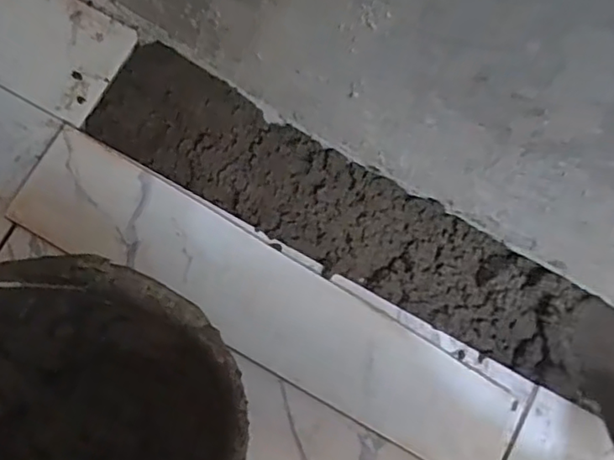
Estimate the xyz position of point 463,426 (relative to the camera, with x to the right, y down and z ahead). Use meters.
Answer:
(0.136, 0.177, 0.569)

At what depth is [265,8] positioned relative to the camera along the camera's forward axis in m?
0.461

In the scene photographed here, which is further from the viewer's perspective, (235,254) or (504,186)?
(235,254)

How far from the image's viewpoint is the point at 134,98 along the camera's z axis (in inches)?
24.34

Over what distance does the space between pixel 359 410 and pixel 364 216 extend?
0.188 meters

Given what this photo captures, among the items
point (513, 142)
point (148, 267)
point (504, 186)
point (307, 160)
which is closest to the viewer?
point (513, 142)

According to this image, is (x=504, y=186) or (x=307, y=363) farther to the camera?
(x=307, y=363)

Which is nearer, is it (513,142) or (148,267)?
(513,142)

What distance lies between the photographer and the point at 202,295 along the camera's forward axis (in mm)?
561

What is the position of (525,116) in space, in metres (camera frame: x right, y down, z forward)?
(0.138, -0.073, 0.425)

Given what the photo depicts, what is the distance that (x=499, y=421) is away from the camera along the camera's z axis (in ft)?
1.892

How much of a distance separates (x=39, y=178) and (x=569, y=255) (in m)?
0.482

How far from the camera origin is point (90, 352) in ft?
1.437

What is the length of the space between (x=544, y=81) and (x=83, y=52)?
44.4 centimetres

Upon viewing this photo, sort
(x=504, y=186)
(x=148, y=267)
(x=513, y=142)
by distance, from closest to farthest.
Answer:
(x=513, y=142) < (x=504, y=186) < (x=148, y=267)

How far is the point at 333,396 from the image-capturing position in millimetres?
565

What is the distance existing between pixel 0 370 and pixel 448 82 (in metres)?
0.374

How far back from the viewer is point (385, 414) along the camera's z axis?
22.32 inches

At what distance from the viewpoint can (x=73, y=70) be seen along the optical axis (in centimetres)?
60.6

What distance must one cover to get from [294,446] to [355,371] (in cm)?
8.8

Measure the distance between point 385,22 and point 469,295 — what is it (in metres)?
0.303

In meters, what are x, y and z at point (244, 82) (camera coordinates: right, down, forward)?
(-0.062, -0.141, 0.584)

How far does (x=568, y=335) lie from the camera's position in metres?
0.607
